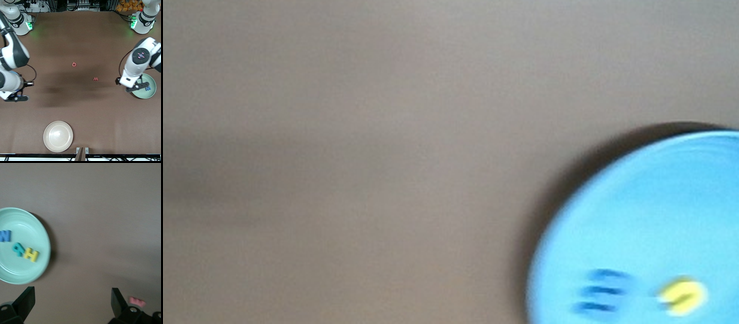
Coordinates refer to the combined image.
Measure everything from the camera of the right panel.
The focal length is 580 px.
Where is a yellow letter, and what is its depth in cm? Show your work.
Location: (682, 294)
Edge pixels: (666, 307), (700, 283)
Size in the image = √((700 − 666)² + (307 − 283)²) = 42 px
Physical size ≈ 2.7 cm
Depth = focal length × physical size ÷ size in the image = 580 × 2.7 ÷ 42 = 37.3 cm
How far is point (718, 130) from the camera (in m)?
0.34
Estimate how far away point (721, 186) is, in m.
0.35
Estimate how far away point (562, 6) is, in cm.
31.1
